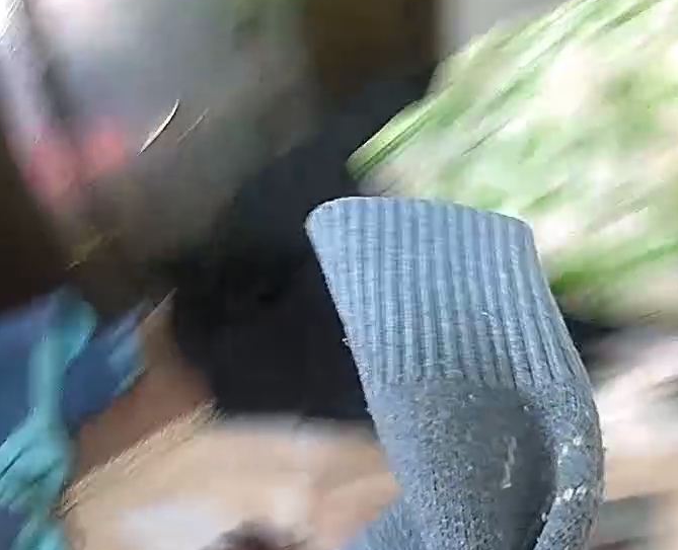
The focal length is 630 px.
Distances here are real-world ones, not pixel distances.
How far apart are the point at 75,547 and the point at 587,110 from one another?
13.39 inches

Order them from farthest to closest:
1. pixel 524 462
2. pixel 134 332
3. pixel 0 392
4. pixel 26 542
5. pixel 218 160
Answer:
pixel 218 160 → pixel 134 332 → pixel 0 392 → pixel 26 542 → pixel 524 462

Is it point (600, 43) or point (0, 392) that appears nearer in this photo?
point (600, 43)

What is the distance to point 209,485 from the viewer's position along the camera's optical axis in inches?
12.25

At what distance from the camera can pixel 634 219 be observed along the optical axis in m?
0.270

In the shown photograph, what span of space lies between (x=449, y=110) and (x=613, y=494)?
216 millimetres

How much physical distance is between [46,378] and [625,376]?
0.331m

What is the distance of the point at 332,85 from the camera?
2.801 ft

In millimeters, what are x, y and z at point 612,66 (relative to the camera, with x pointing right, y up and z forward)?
(122, 108, 270)

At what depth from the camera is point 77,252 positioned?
29.70 inches

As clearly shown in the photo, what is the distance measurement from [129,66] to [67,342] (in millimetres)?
452

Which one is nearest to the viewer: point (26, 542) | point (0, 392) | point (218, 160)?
point (26, 542)

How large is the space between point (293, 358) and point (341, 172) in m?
0.117

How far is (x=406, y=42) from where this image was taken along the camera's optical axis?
0.866 m

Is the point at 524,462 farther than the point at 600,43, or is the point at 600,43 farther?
the point at 600,43

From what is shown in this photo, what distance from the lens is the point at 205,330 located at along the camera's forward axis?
36.7cm

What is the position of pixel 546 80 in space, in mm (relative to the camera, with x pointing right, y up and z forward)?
(97, 103, 294)

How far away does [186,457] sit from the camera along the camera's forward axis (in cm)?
32.7

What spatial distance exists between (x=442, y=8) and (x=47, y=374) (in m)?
0.749

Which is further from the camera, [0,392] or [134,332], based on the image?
[134,332]

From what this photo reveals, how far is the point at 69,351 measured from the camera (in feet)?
1.191

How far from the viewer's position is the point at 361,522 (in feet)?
0.917

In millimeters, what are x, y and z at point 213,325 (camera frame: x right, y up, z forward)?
(-74, -27, 365)
